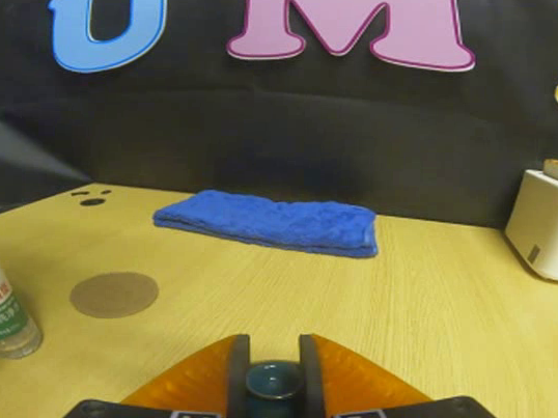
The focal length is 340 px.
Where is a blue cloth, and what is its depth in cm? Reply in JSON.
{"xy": [309, 227], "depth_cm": 49.7}
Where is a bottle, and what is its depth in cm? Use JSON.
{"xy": [5, 323], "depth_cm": 20.1}
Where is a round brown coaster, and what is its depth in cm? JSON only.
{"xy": [111, 295], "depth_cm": 33.4}
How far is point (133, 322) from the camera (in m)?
0.295
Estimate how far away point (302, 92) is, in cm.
49.9
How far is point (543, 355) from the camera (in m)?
0.233
